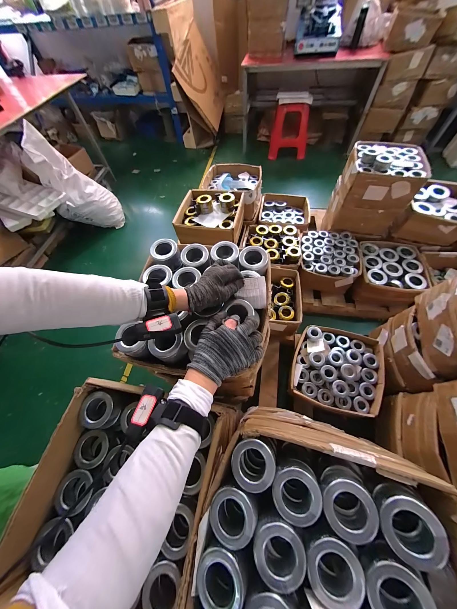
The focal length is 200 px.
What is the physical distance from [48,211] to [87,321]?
5.410ft

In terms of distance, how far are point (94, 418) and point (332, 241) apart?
4.414ft

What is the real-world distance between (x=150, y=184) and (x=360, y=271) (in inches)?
90.21

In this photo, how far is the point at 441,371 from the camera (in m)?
0.62

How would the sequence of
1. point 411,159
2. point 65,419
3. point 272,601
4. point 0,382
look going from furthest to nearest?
point 0,382 > point 411,159 > point 65,419 > point 272,601

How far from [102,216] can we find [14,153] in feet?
2.21

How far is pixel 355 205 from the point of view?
1.08 meters

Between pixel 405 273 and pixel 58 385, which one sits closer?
pixel 405 273

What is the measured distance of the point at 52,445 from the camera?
1.219 feet

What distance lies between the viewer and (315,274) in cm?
110.5

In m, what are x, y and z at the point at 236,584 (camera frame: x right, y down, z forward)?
(0.010, 0.373, 0.262)

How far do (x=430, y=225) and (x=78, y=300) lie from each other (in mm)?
1587

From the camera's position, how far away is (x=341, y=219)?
118.2 centimetres

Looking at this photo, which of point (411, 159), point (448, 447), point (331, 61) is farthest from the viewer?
point (331, 61)

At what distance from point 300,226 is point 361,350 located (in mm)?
808

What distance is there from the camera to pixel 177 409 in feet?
0.87

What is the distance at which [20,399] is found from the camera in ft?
3.97

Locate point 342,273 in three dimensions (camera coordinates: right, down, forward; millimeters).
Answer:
(610, -167, 1051)

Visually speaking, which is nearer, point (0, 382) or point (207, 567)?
point (207, 567)

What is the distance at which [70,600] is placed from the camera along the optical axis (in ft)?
0.45

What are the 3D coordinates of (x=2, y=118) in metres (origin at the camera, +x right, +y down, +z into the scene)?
(-1.481, -1.224, 1.295)

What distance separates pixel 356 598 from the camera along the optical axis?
24.5 cm
